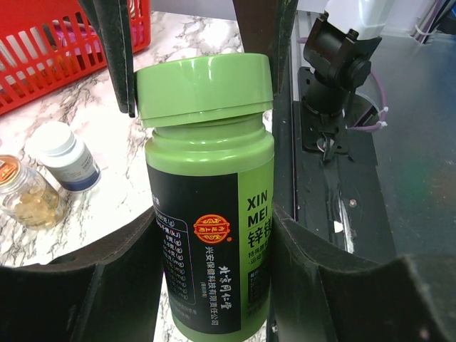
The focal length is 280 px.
Do you think the white-capped bottle located at 62,151 or the green cap is bigger in real life? Answer in a sentence.

Of the two objects, the white-capped bottle located at 62,151 and the green cap, the larger is the white-capped bottle.

Guess how far the white-capped bottle located at 62,151 is from the lens. (Unit: centimetres) Answer in a sentence.

The white-capped bottle located at 62,151 has a depth from the camera of 30.1 centimetres.

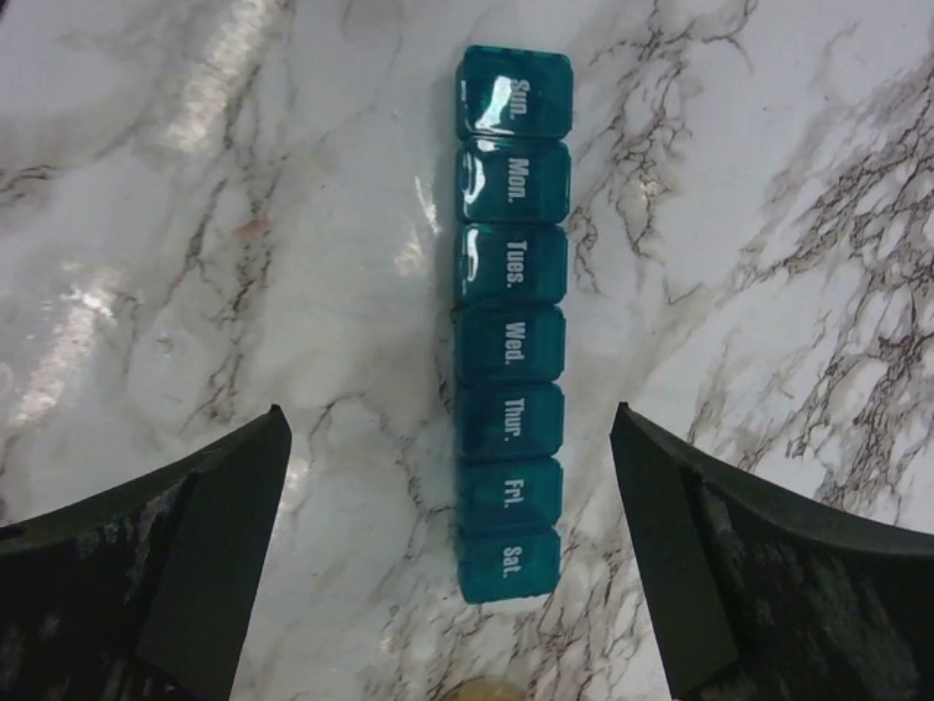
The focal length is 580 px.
Guess how far the teal pill organiser located at 507,263 is from the lens. (Unit: centimetres) Answer in a sentence.

The teal pill organiser located at 507,263 has a depth from the camera of 20.1 centimetres.

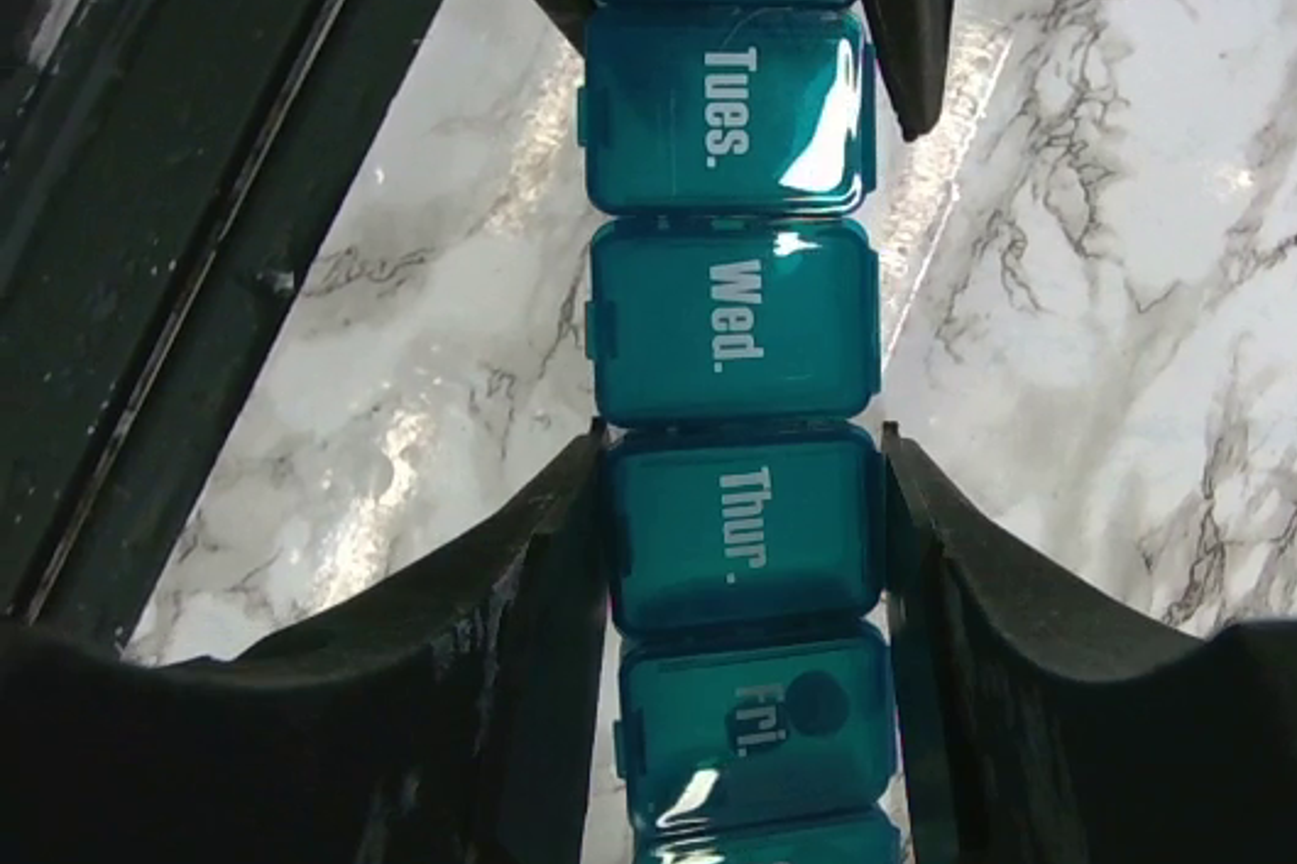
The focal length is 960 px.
Guess how far the teal pill organiser located at 720,111 is from the lens. (Unit: centimetres) Answer in a sentence.

The teal pill organiser located at 720,111 has a depth from the camera of 13.1 centimetres.

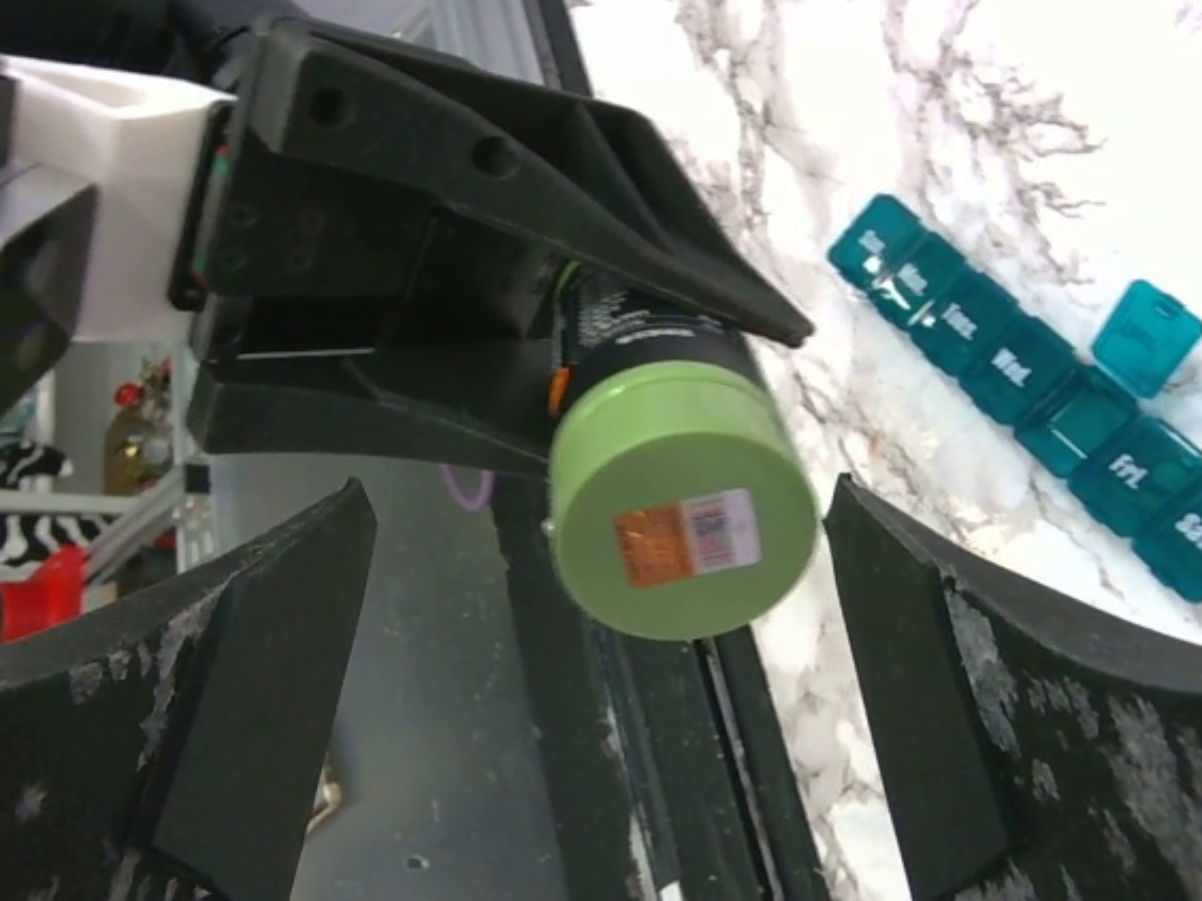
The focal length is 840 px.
Guess how far the teal pill organiser located at 966,320 is from the lens. (Unit: centimetres) Answer in a sentence.

The teal pill organiser located at 966,320 has a depth from the camera of 33.8 centimetres.

